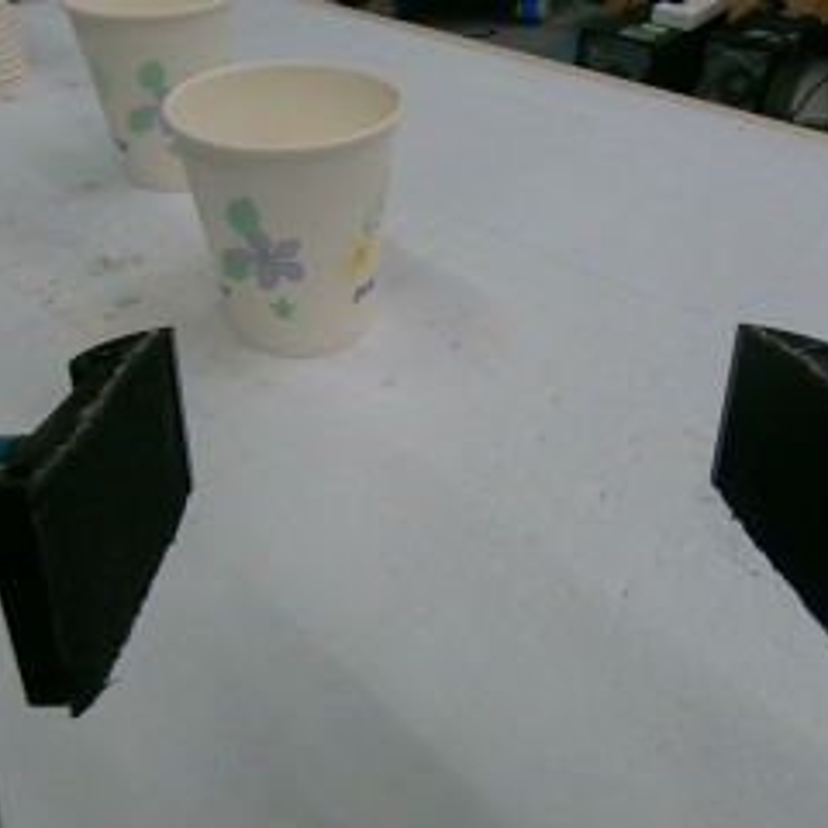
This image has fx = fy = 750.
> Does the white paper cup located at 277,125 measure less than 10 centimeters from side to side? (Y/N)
Y.
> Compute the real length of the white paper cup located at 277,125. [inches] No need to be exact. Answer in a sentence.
The length of the white paper cup located at 277,125 is about 4 inches.
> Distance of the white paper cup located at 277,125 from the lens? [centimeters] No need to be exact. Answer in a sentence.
The depth of the white paper cup located at 277,125 is 26 centimeters.
